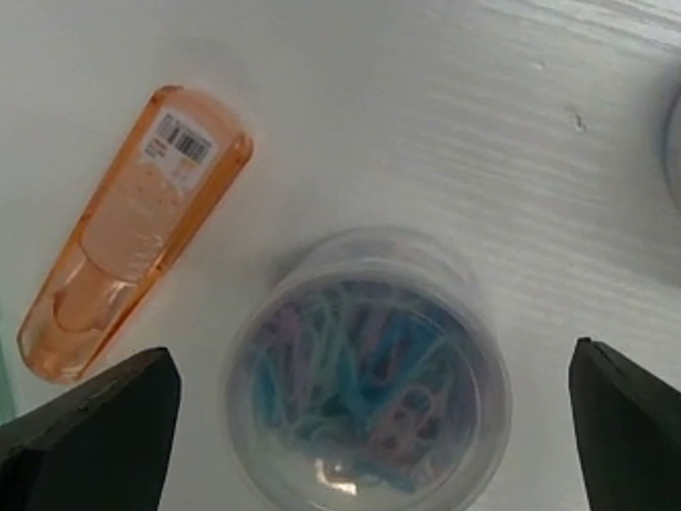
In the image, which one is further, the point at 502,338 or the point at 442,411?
the point at 502,338

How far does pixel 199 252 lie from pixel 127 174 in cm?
2.7

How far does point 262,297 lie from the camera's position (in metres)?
0.214

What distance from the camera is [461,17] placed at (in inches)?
7.76

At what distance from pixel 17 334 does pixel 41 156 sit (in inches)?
1.90

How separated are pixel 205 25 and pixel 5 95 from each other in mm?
55

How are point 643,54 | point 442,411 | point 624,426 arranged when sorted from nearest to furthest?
1. point 624,426
2. point 442,411
3. point 643,54

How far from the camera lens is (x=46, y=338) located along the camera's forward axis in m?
0.215

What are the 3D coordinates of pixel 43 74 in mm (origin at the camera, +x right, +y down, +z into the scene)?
(-75, -46, 210)

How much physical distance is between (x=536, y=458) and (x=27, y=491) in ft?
0.500

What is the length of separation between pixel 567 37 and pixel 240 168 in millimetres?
87

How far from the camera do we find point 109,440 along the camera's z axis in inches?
4.65

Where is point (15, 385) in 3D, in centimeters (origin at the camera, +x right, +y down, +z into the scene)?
(-8.8, 3.5, 22.5)

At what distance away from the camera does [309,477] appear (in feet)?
0.559

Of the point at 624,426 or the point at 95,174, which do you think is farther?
the point at 95,174

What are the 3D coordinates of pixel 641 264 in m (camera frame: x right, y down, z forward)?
(0.077, 0.002, 0.203)

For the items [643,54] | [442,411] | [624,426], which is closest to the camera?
[624,426]

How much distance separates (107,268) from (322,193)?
0.186ft

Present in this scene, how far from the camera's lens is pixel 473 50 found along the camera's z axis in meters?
0.198

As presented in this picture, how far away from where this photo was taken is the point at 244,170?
0.209 meters

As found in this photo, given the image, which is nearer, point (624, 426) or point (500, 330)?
point (624, 426)

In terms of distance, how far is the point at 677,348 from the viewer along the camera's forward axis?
205 millimetres

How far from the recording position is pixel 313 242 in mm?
210
